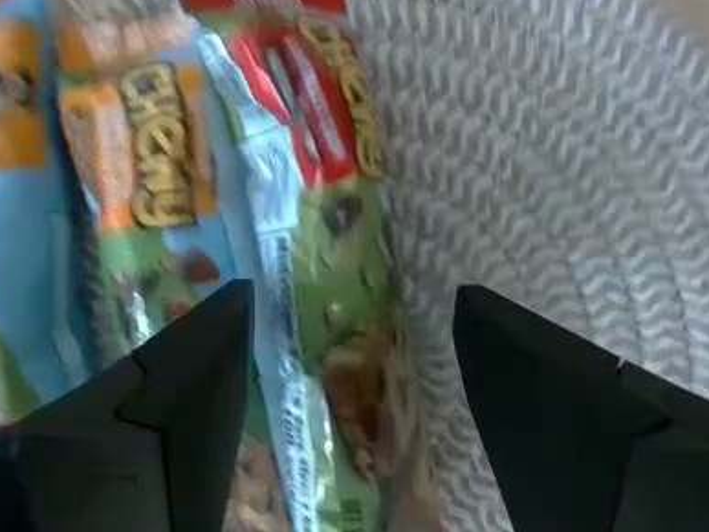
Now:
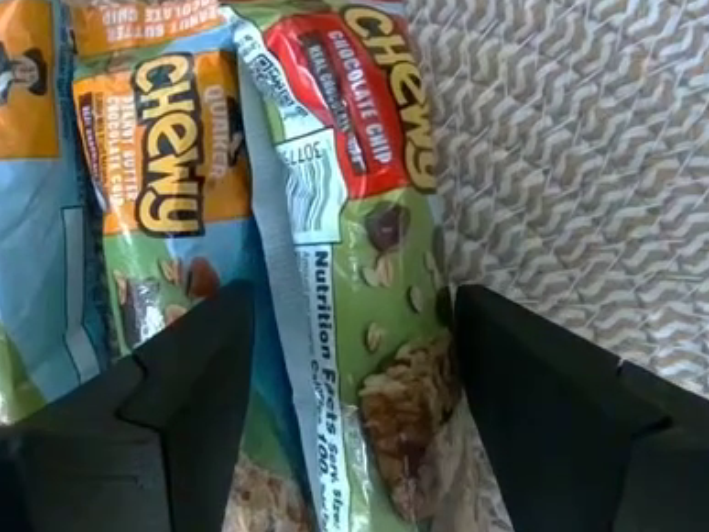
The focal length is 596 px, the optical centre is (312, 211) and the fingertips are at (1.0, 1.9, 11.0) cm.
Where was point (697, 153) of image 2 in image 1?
[627, 157]
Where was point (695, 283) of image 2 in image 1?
[629, 276]
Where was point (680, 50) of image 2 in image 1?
[611, 65]
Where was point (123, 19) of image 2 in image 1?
[105, 36]
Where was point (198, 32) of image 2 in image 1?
[176, 45]
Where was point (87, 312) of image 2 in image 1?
[72, 312]
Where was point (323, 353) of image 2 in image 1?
[286, 331]
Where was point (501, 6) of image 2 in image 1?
[451, 25]
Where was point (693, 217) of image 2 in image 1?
[625, 216]
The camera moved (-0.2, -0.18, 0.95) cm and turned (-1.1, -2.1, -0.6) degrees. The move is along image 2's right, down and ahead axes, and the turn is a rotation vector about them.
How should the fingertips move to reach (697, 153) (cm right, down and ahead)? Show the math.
Match in image 1: (627, 157)
Lens distortion: small
With the camera's turn undone = (627, 157) rotated by (1.1, 2.1, 0.6) degrees = (657, 148)
Parallax in x = 657 − 697 = -40 px
Pixels from centre = 657 − 312 = 345 px
Depth = (focal length × move right − pixels from centre × move ahead) / parallax = (596 × (-0.2) − 345 × 0.95) / (-40) = (-119.2 − 327.75) / (-40) = -446.95 / (-40) = 11.2 cm
Right of the camera = (x − centre x) × depth / focal length = (697 − 312) × 11.2 / 596 = 7.2 cm
Down from the camera = (y − centre y) × depth / focal length = (153 − 211) × 11.2 / 596 = -1.1 cm
Offset = (right, down, depth) − fingertips = (7.2, -1.1, 11.2) − (1.0, 1.9, 11.0) = (6.2, -3.0, 0.2) cm
Between the fingers? no
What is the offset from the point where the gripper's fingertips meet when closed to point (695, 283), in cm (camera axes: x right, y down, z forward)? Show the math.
Match in image 1: (629, 276)
Lens distortion: small
With the camera's turn undone = (629, 276) rotated by (1.1, 2.1, 0.6) degrees = (656, 269)
Parallax in x = 656 − 695 = -39 px
Pixels from centre = 656 − 312 = 344 px
Depth = (focal length × move right − pixels from centre × move ahead) / parallax = (596 × (-0.2) − 344 × 0.95) / (-39) = (-119.2 − 326.8) / (-39) = -446 / (-39) = 11.4 cm
Right of the camera = (x − centre x) × depth / focal length = (695 − 312) × 11.4 / 596 = 7.3 cm
Down from the camera = (y − centre y) × depth / focal length = (283 − 211) × 11.4 / 596 = 1.4 cm
Offset = (right, down, depth) − fingertips = (7.3, 1.4, 11.4) − (1.0, 1.9, 11.0) = (6.3, -0.5, 0.4) cm
Between the fingers? no
